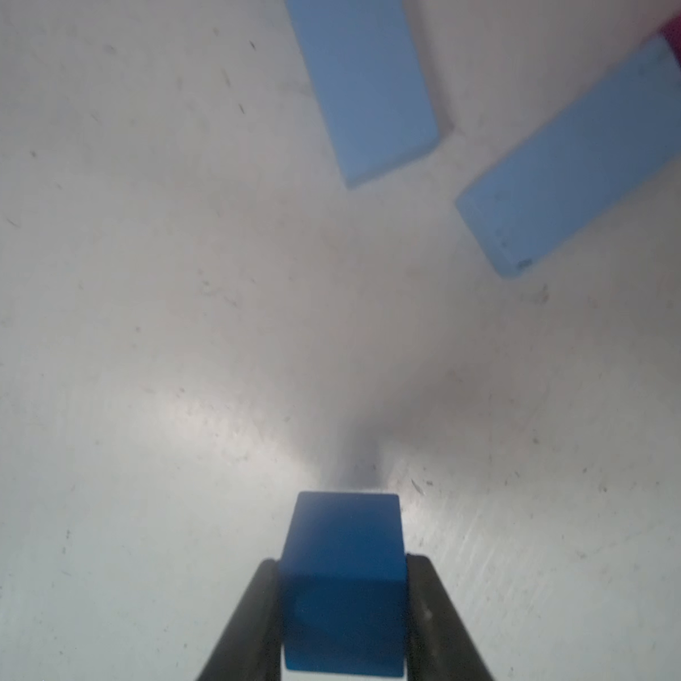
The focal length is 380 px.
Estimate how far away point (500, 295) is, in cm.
12.2
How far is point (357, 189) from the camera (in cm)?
11.7
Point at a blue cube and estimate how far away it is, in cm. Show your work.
Pixel: (344, 557)
Edge pixels: (281, 582), (406, 586)
Size in pixels = √((406 - 281)² + (586 - 582)²) = 125 px
Actual size ≈ 2.6 cm
Depth = focal length · actual size / size in pixels = 380 · 2.6 / 125 = 7.9 cm
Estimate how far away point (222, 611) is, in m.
0.151
